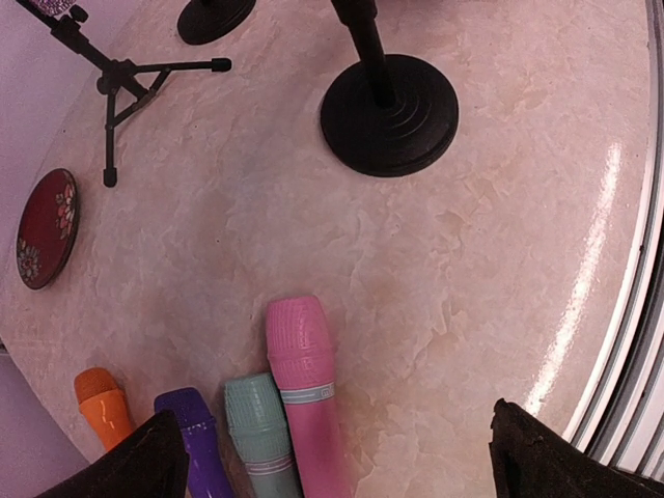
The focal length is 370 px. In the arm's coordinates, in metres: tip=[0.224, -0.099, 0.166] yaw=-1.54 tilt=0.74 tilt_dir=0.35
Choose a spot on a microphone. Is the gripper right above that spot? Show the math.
Microphone: at (254, 410)
Where the gripper would land: (400, 372)
Offset right in the image ≈ -0.091 m
Offset up in the image ≈ -0.022 m
Image right, in the arm's axes = (cos(yaw), sin(yaw)) = (cos(-1.54), sin(-1.54)) = (0.031, -1.000)
Image up, in the arm's axes = (-sin(yaw), cos(yaw)) = (1.000, 0.031)
Move = offset right × image right + offset up × image up = -0.091 × (0.031, -1.000) + (-0.022) × (1.000, 0.031) = (-0.025, 0.090) m
New position = tip + move = (0.224, -0.099) + (-0.025, 0.090) = (0.199, -0.009) m
Length of the move = √((-0.025)² + 0.090²) = 0.093 m
Lined up (within 0.02 m)? 0.093 ≥ 0.02, so no
